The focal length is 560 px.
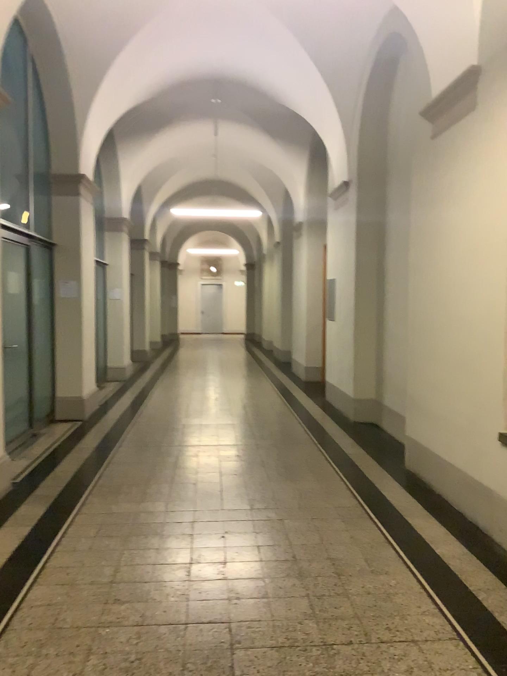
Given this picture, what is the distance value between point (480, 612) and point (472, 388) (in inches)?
59.5

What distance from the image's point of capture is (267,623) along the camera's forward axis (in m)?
2.58

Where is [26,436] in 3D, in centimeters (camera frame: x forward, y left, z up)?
(496, 200, -93)

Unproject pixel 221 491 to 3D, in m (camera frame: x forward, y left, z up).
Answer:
(4.35, 0.24, -1.24)

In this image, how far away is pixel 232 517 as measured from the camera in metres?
3.83

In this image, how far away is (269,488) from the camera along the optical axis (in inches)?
174

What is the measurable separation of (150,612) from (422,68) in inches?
176

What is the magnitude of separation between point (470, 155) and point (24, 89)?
11.3 ft

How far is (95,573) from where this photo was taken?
3037 mm

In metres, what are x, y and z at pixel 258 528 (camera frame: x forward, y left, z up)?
(3.65, -0.04, -1.28)

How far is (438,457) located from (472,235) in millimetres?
1765

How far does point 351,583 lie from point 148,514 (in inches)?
60.9

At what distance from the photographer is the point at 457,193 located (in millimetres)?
4070

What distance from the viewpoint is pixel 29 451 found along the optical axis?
462 cm

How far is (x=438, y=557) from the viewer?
3250mm

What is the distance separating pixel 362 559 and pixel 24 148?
13.3ft

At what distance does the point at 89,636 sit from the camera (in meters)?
2.47

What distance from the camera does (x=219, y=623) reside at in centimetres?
257
